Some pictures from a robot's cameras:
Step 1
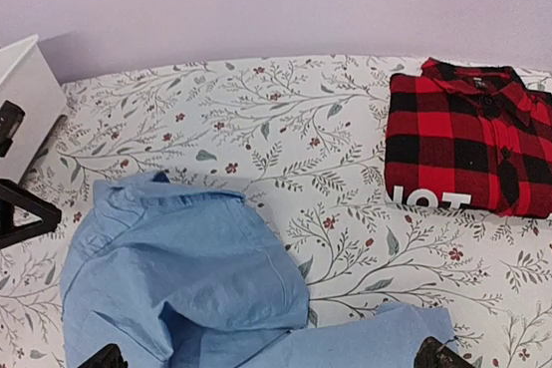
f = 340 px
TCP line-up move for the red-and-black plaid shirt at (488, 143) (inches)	right by 9.4, then up by 0.1
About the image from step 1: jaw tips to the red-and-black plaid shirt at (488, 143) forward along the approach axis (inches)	9.4
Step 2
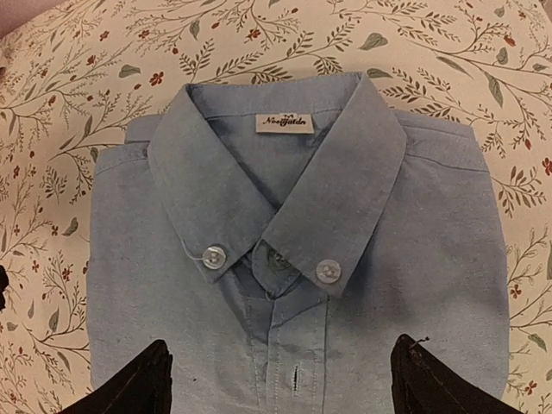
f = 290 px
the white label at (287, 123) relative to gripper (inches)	right by 0.2, then up by 2.4, then forward by 4.2
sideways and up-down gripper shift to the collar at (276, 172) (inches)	left by 0.1, then up by 1.4
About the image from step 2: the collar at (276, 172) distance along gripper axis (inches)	3.4
